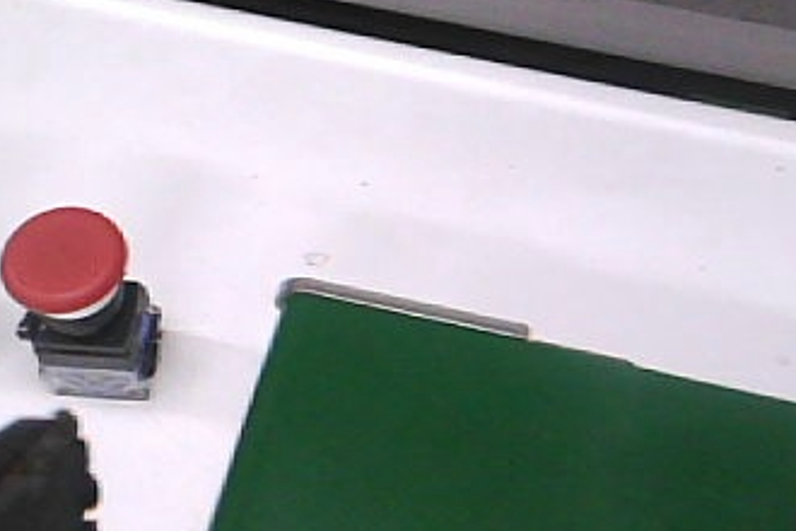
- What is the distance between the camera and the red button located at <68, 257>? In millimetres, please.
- approximately 365 millimetres
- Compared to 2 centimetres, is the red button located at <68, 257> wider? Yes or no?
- yes
